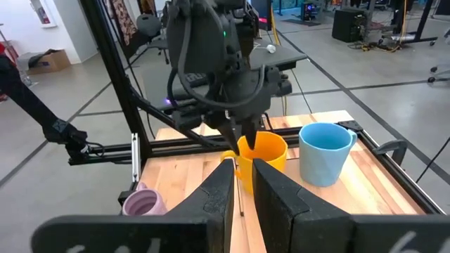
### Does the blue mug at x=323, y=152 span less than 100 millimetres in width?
Yes.

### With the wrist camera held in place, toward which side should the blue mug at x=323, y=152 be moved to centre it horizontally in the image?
Left.

